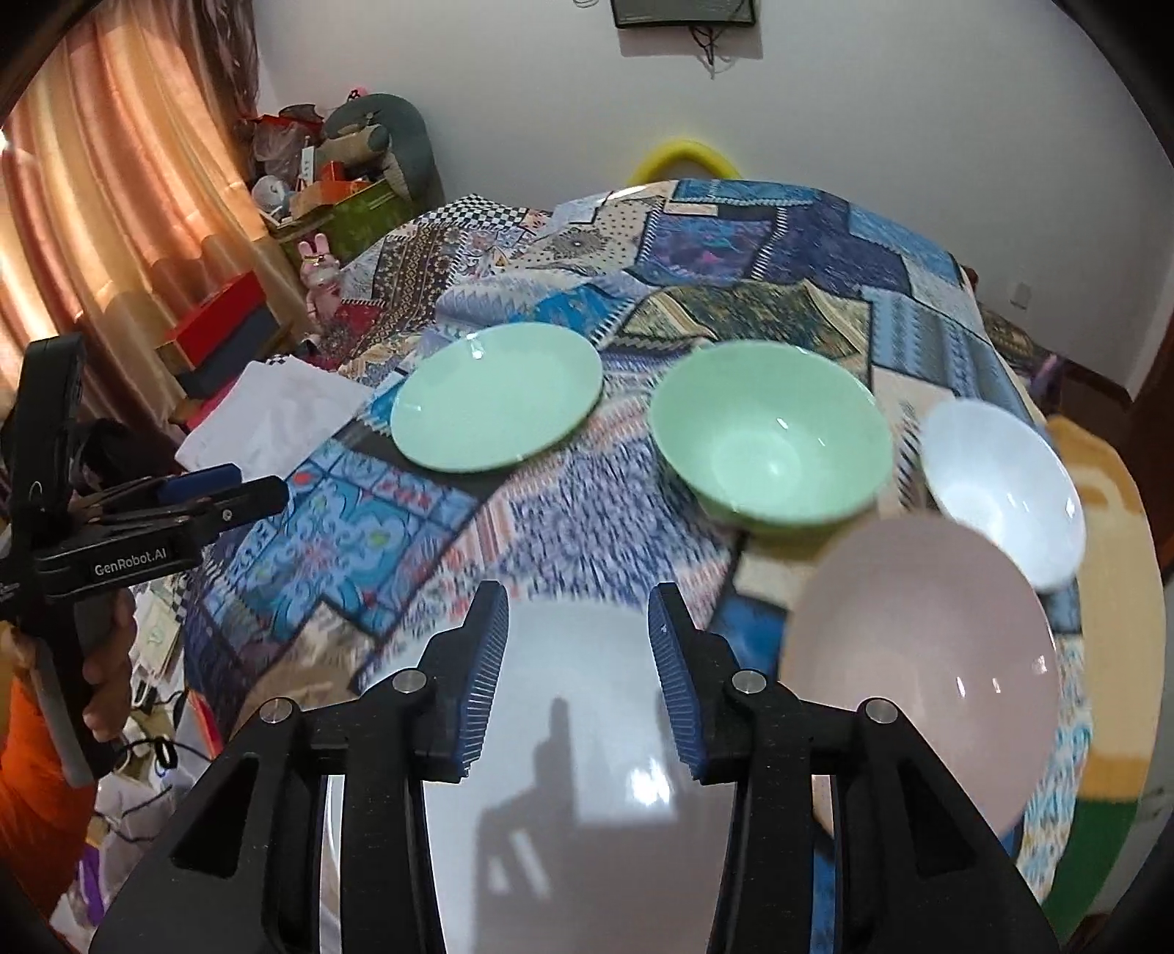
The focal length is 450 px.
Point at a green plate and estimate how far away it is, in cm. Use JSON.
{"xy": [499, 395], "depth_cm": 37.9}
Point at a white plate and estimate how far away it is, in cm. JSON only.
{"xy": [577, 839], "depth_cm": 14.8}
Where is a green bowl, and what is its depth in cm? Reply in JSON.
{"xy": [768, 428], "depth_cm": 28.5}
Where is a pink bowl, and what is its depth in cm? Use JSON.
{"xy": [915, 610], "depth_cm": 17.1}
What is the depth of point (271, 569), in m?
0.291
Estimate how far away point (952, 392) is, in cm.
31.0
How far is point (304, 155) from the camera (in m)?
1.103
